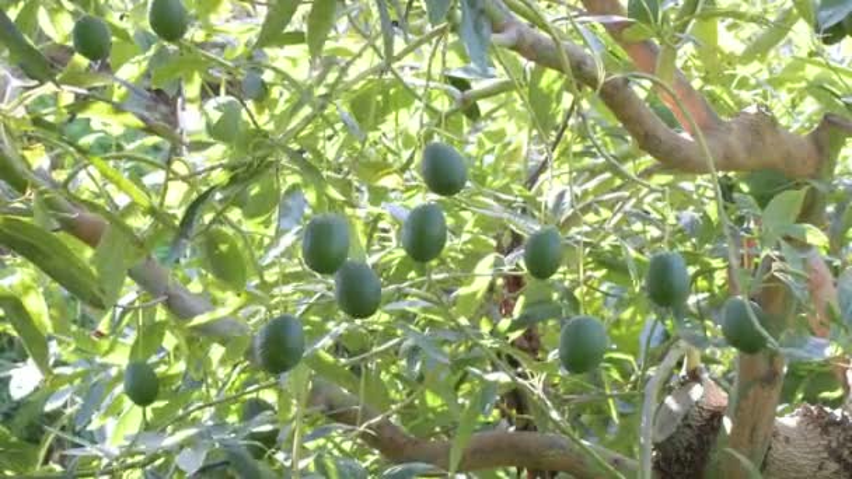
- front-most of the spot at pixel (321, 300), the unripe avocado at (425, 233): the unripe avocado at (425, 233)
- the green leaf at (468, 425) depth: 3.86 meters
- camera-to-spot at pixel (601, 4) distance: 3.94 meters
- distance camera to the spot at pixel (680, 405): 4.29 meters
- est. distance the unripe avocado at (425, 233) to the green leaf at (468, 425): 0.53 meters
